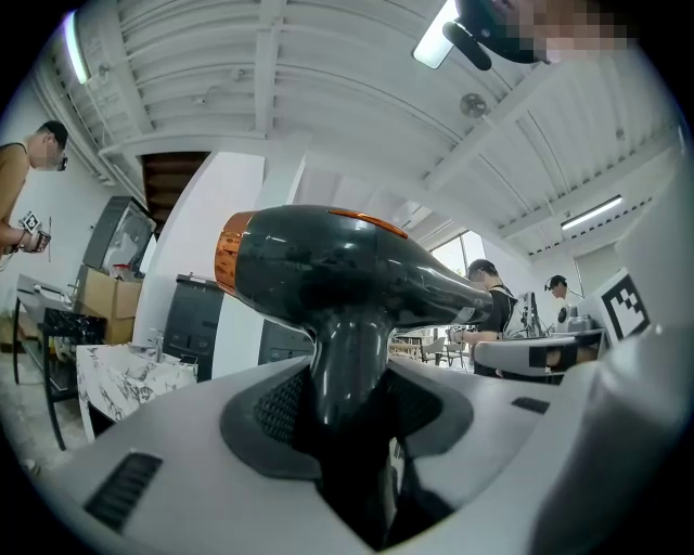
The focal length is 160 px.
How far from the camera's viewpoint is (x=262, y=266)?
0.089m

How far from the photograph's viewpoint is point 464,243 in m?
5.187

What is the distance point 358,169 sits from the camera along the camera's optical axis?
1.516 metres

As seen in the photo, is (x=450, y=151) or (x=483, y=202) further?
(x=483, y=202)

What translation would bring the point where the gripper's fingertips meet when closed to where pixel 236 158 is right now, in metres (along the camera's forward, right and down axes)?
(1.361, -1.308, -1.458)

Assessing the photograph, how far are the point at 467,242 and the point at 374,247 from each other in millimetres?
6692

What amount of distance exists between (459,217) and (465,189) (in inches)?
15.71

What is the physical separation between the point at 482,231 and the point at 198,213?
371.5 centimetres

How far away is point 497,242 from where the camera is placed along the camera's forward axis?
2.342 m

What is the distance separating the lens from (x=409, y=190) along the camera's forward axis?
1.704 metres

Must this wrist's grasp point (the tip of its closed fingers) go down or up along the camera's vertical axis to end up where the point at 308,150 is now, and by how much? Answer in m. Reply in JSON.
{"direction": "up", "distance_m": 1.262}

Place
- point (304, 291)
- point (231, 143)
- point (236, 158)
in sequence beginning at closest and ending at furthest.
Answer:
point (304, 291)
point (231, 143)
point (236, 158)

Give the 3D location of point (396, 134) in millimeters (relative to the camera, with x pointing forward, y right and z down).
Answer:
(1297, 491, -1424)

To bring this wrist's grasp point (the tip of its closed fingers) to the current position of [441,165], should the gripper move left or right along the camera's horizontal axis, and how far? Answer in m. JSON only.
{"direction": "right", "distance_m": 1.067}

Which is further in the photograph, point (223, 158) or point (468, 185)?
point (468, 185)

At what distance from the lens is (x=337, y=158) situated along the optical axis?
139.9 centimetres

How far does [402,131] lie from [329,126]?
2.379 feet

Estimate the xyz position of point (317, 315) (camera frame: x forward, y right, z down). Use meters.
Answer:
(0.095, -0.018, 0.023)

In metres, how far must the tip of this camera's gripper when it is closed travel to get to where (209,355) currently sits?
1.449

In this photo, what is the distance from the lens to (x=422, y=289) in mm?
98

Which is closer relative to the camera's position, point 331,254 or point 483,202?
point 331,254

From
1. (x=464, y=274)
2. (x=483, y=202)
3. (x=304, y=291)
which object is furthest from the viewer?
(x=464, y=274)

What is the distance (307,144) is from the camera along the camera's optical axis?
1.265 metres

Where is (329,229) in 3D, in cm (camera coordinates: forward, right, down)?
(9.7, -1.1, -2.9)

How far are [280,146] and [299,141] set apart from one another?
0.200m

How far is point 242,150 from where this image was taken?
4.074ft
